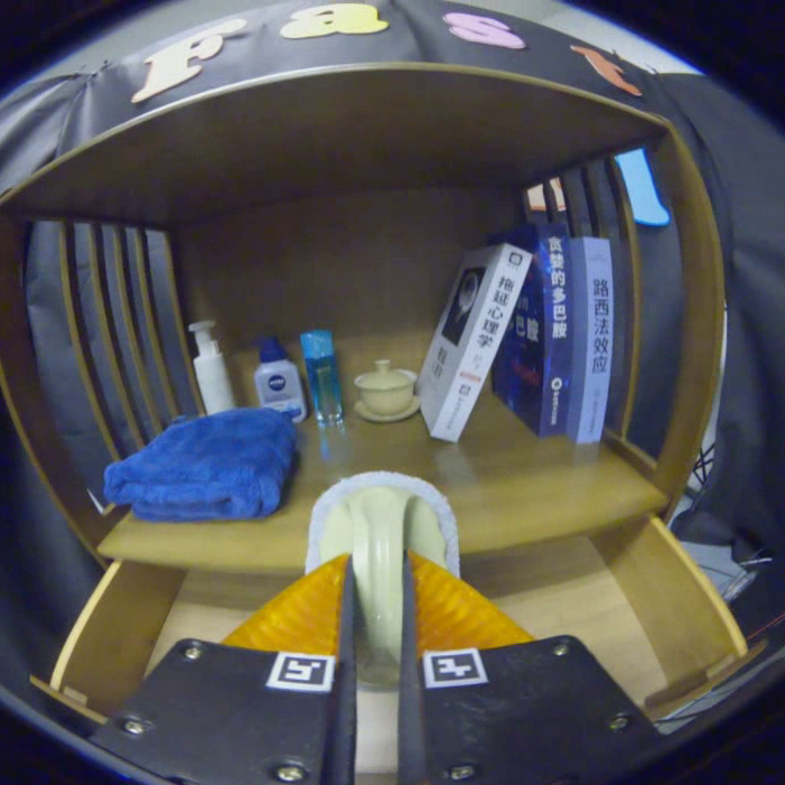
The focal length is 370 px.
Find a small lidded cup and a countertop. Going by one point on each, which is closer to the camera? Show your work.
Small lidded cup: at (385, 390), depth ≈ 44.1 cm
Countertop: at (540, 482), depth ≈ 31.6 cm
Depths: 31.6 < 44.1
Closer: countertop
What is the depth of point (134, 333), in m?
0.36
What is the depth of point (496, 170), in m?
0.35
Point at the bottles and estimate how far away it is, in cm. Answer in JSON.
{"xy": [277, 375], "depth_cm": 46.8}
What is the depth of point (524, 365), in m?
0.41
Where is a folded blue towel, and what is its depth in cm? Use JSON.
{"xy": [204, 465], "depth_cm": 28.9}
